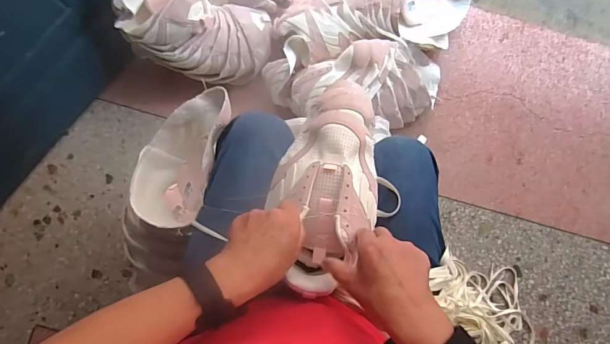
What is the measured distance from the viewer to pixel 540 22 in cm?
109.1

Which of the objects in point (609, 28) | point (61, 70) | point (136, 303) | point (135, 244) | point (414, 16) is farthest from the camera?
point (609, 28)

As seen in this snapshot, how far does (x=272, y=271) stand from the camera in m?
0.383

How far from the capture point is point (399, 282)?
35.6 cm

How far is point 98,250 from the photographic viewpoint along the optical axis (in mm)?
936

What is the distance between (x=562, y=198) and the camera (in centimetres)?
96.8

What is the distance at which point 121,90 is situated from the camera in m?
0.995

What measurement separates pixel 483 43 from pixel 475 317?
0.705 metres

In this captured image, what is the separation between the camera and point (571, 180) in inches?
38.54

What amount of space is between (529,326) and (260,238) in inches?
33.70

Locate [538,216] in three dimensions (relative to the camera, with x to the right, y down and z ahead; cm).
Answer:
(59.9, 11.5, 96.0)

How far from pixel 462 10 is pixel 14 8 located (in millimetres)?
949

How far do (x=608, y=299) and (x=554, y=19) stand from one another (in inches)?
30.93

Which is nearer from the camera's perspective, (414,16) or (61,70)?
(61,70)

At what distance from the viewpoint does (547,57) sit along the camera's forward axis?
1.046 m

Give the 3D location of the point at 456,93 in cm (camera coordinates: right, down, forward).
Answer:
(39.4, -20.1, 99.9)

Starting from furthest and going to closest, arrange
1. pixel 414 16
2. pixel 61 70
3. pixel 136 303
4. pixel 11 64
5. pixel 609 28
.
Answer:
pixel 609 28, pixel 414 16, pixel 61 70, pixel 11 64, pixel 136 303

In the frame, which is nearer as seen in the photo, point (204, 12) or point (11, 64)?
point (11, 64)

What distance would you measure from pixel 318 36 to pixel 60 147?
0.666 m

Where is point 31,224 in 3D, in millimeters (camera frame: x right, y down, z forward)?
(-640, 126, 953)

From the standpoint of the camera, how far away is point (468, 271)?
91.7 cm

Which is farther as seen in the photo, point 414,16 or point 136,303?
point 414,16

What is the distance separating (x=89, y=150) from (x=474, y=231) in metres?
0.956
